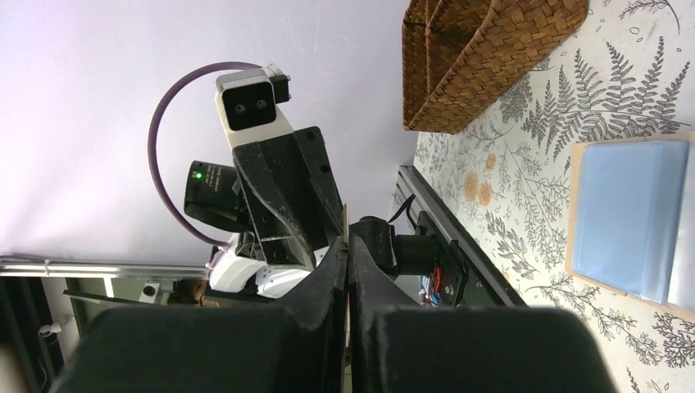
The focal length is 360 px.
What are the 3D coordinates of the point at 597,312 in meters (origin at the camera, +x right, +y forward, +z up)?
(0.180, 0.256, -0.082)

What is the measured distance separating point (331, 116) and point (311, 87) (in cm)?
7.3

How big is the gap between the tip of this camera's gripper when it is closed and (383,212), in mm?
718

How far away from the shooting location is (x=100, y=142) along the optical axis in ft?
2.361

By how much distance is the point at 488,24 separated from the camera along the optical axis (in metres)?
0.283

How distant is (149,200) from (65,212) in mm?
187

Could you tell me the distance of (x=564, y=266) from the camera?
0.939 feet

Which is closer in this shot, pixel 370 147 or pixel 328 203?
pixel 328 203

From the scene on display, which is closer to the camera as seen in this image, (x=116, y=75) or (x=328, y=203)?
(x=328, y=203)

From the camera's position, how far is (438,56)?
42.1cm

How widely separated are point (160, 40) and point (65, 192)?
1.299 ft

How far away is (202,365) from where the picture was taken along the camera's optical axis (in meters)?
0.030

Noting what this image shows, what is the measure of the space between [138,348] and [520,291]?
37.4 centimetres

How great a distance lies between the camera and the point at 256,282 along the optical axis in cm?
60.6

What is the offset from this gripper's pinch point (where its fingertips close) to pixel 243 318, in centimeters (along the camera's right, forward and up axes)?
(-0.9, -11.6, 0.7)

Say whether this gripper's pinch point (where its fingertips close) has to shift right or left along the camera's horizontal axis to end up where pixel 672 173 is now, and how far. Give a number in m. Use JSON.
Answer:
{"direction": "right", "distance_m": 0.182}

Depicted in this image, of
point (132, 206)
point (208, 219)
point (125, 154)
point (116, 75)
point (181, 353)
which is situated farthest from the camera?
point (132, 206)

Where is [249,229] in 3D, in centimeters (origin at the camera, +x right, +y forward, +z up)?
(-11.1, 38.8, -3.2)

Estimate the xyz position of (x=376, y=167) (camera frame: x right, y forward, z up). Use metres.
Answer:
(0.059, 0.815, 0.076)

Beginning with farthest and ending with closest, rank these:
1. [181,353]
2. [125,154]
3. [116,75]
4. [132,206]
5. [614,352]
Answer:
1. [132,206]
2. [125,154]
3. [116,75]
4. [614,352]
5. [181,353]

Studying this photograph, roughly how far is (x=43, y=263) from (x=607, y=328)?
106.2 cm

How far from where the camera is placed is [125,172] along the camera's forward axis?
752 millimetres

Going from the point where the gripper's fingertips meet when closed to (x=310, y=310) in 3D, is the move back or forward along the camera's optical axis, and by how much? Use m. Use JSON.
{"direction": "back", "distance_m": 0.075}

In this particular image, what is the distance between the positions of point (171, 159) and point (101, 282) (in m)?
0.423

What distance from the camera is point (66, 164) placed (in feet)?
2.394

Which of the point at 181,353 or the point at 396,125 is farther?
the point at 396,125

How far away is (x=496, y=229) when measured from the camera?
39.6 cm
